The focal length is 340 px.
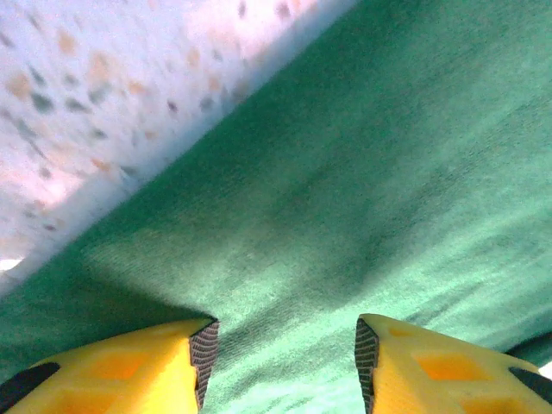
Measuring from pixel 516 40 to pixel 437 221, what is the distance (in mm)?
48

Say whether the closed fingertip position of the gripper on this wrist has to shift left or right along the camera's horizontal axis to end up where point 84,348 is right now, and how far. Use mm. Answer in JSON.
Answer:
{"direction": "left", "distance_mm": 41}

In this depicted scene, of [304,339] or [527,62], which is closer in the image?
[527,62]

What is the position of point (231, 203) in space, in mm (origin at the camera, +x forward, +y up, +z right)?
(66, 1, -9)

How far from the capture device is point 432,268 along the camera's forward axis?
0.11 m

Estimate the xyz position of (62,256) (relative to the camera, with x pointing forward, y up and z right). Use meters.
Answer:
(0.061, -0.009, -0.039)

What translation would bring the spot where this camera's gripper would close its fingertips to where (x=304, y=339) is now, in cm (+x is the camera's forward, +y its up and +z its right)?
(2.1, -1.1, 0.9)

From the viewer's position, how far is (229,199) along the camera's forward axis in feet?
0.21

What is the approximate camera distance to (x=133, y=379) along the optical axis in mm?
59

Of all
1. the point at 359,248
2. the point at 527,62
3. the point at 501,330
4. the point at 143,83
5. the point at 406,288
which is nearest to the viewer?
the point at 143,83

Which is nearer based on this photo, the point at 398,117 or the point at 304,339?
the point at 398,117

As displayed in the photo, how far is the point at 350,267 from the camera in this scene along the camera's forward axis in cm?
9.5

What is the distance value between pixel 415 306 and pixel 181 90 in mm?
113

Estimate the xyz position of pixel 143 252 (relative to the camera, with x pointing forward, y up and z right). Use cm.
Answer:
(6.6, -0.9, -2.6)

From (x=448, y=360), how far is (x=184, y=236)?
60mm

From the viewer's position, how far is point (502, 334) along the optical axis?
0.590 ft

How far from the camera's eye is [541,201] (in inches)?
4.22

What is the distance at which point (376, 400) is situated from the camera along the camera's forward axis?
76 millimetres

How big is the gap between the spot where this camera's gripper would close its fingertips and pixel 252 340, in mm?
14

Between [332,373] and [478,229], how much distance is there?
86mm

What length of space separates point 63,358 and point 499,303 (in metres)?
0.17

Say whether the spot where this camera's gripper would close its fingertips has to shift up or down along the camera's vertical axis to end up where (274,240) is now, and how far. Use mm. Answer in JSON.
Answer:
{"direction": "up", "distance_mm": 27}

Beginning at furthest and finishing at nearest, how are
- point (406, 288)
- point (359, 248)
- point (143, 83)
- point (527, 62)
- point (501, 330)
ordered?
point (501, 330) → point (406, 288) → point (359, 248) → point (527, 62) → point (143, 83)

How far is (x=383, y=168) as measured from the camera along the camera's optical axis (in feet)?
0.24

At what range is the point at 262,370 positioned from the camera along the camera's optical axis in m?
0.12

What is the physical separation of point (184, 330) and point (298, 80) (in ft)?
0.20
